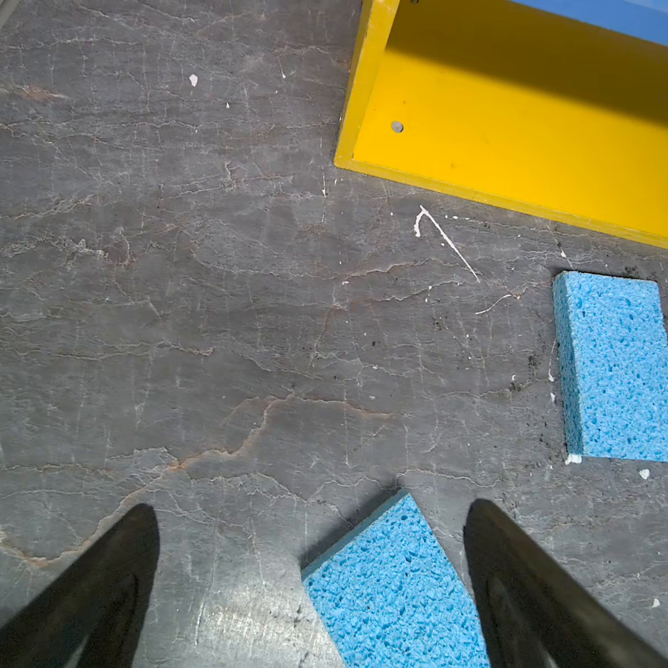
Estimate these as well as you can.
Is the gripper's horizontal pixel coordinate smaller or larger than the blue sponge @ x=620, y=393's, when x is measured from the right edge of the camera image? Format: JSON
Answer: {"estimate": "larger"}
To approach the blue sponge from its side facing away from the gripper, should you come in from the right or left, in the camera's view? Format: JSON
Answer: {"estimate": "right"}
